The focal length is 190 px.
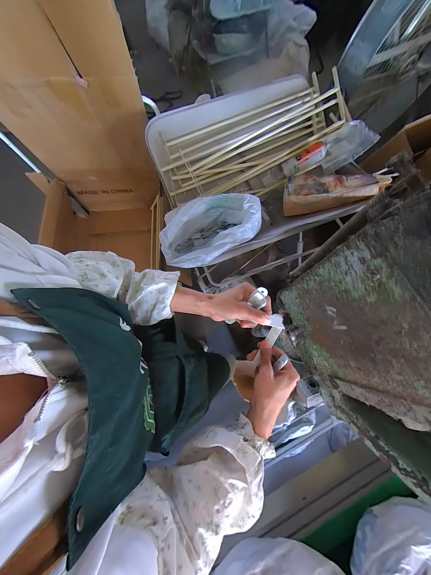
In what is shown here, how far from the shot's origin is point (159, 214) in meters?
1.432

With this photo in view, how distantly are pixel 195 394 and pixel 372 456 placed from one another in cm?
53.3

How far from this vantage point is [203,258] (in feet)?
1.871

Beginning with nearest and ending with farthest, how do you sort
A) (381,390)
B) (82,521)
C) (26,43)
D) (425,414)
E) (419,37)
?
(425,414)
(381,390)
(82,521)
(26,43)
(419,37)

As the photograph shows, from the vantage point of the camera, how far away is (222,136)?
77.7 cm

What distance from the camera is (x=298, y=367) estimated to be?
4.347ft

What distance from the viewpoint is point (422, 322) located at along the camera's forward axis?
7.4 cm

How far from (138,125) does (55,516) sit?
121.4 centimetres

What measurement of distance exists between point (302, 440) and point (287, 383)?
1.114 meters

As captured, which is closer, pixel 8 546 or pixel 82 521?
pixel 8 546

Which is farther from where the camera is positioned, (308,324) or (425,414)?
(308,324)

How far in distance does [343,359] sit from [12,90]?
4.332 feet

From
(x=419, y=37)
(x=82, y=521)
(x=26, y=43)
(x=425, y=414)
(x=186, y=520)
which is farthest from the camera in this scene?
(x=419, y=37)

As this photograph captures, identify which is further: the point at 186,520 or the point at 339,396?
the point at 186,520

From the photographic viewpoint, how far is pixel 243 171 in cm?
82.8

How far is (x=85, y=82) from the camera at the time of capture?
0.716 m

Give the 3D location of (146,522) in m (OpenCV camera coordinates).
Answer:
(-0.088, 0.299, 0.244)

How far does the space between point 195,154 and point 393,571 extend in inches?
46.33

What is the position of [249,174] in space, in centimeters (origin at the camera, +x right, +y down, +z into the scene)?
(14.2, -47.5, 80.8)

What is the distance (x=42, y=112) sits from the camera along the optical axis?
80.6 cm

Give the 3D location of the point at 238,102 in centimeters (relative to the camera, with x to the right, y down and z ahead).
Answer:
(9.7, -77.6, 80.5)

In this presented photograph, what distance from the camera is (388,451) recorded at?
0.438ft

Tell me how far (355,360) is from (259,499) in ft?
0.865
